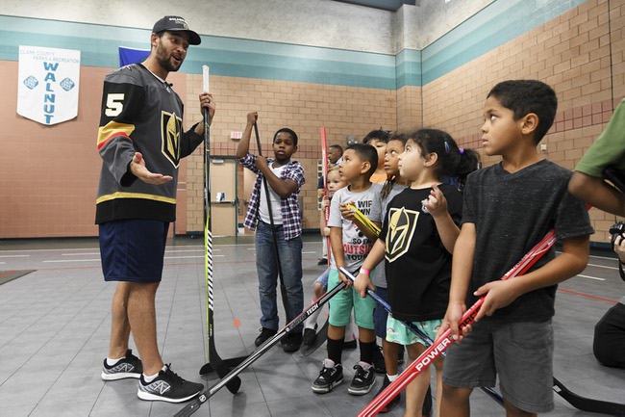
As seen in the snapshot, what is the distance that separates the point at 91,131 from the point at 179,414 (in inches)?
398

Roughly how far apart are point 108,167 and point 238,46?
10042 mm

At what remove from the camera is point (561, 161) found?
24.9 ft

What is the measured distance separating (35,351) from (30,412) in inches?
36.9

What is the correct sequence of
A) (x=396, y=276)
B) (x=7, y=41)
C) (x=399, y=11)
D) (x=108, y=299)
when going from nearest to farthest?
(x=396, y=276) → (x=108, y=299) → (x=7, y=41) → (x=399, y=11)

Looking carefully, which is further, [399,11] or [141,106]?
[399,11]

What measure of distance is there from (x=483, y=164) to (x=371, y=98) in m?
4.04

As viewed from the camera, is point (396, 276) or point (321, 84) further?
point (321, 84)

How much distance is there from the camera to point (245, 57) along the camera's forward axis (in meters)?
10.9

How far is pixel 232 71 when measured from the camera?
10797mm

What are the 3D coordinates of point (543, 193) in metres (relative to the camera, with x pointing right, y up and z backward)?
(0.68, 0.05, -1.13)

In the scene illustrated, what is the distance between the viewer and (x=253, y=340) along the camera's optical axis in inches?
112

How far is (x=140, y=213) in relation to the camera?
195cm

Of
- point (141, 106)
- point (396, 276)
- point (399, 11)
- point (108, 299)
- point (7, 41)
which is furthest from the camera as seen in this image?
point (399, 11)

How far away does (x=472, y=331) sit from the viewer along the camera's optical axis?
1.23 meters

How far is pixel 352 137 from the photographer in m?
11.5

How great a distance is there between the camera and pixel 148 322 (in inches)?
79.0

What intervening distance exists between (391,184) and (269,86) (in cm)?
964

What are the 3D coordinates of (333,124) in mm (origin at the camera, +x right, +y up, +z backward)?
(621, 2512, -11484)

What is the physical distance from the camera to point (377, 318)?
2.05 meters

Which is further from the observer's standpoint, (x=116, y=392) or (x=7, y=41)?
(x=7, y=41)

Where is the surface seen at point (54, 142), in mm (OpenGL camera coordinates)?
(-6523, 1676, -9664)

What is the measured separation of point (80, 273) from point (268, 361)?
4345 mm
